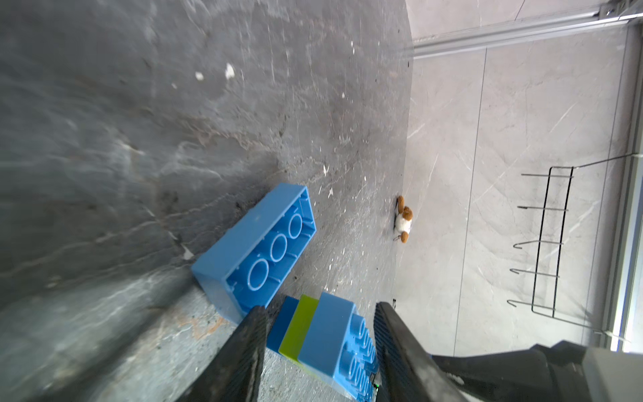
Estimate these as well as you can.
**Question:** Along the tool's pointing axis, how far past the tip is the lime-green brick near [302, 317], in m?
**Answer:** 0.026 m in the pointing direction.

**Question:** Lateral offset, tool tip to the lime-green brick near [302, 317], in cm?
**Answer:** 1.1 cm left, roughly.

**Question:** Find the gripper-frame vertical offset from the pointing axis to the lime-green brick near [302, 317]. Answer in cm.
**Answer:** Go 3.5 cm down.

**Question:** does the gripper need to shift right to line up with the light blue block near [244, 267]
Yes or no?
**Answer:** No.

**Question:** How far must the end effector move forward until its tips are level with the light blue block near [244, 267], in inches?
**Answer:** The light blue block near [244, 267]: 0.3 in.

